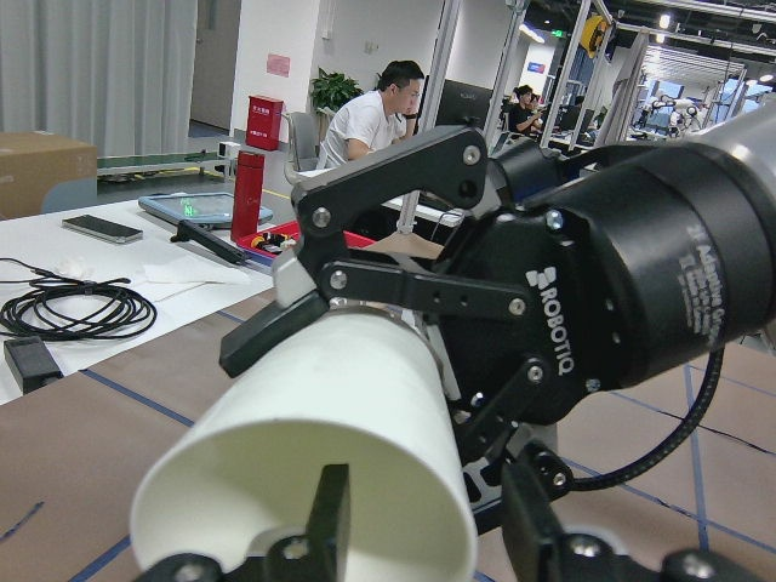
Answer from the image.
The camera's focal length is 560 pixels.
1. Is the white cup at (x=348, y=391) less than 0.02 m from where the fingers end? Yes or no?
No
